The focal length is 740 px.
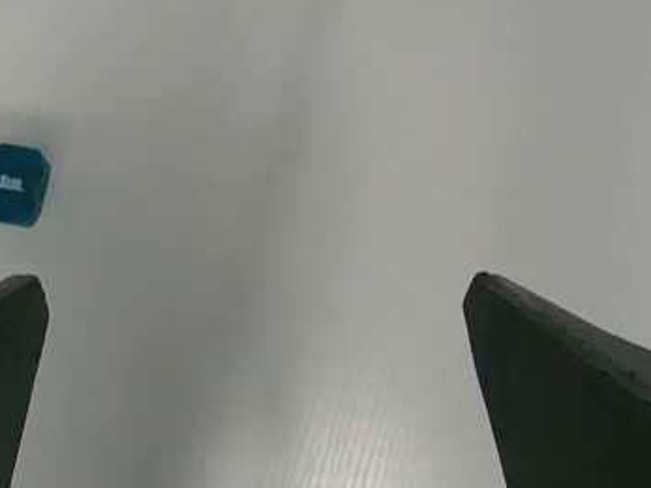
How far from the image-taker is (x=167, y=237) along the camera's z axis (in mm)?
379

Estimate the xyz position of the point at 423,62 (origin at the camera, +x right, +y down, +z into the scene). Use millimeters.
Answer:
(54, -101, 412)

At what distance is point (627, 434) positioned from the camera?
91 millimetres

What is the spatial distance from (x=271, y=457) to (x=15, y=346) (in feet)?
0.825

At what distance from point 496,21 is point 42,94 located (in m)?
0.258

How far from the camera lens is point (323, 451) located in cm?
36.7

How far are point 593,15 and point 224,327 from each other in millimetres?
275

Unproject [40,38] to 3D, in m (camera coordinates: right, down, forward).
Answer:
(-0.159, -0.115, 0.392)

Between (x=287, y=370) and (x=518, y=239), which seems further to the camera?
(x=518, y=239)

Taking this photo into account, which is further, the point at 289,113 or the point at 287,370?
the point at 289,113

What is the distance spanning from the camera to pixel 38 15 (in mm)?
395

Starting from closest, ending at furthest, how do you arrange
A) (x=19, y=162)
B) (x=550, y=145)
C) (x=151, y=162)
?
1. (x=19, y=162)
2. (x=151, y=162)
3. (x=550, y=145)

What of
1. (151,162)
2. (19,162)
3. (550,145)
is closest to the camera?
(19,162)

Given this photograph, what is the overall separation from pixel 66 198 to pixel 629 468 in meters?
0.338

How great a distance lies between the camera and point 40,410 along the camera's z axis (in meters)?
0.356

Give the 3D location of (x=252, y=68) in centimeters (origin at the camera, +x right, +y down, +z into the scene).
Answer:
(-4.1, -9.7, 40.1)

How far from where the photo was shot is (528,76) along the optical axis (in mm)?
417

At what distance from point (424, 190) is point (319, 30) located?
4.24 inches

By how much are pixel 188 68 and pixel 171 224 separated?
0.291ft

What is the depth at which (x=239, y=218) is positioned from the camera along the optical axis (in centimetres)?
38.4

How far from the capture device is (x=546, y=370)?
0.378ft

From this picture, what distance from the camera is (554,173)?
0.407 meters

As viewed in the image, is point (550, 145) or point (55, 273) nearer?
point (55, 273)
